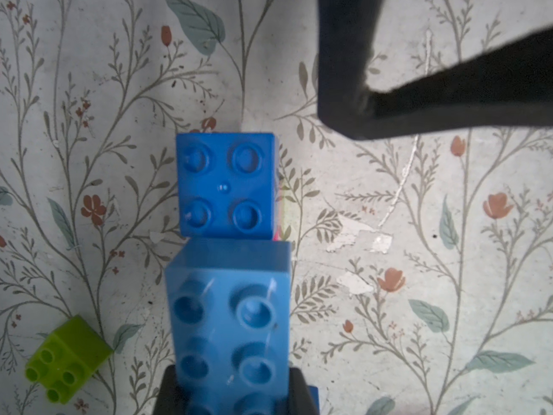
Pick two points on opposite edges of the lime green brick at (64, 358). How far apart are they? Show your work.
Physical size ≈ 3.1 cm
Edges: (45, 341), (87, 379)
Size in the image = √((87 - 45)² + (379 - 341)²) = 57 px
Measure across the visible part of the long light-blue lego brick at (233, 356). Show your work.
Physical size ≈ 2.9 cm
Edges: (175, 355), (287, 357)
Size in the image = √((287 - 175)² + (357 - 355)²) = 112 px
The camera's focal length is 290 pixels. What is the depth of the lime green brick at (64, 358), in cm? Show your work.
Depth = focal length · physical size / size in the image = 290 · 3.1 / 57 = 15.8 cm
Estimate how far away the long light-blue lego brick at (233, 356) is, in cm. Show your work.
Depth = focal length · physical size / size in the image = 290 · 2.9 / 112 = 7.5 cm
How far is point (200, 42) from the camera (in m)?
0.139
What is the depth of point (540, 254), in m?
0.135
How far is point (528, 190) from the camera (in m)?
0.131
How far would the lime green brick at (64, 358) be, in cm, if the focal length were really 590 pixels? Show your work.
Depth = focal length · physical size / size in the image = 590 · 3.1 / 57 = 32.1 cm
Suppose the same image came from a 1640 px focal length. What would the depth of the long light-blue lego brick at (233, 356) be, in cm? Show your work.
Depth = focal length · physical size / size in the image = 1640 · 2.9 / 112 = 42.5 cm
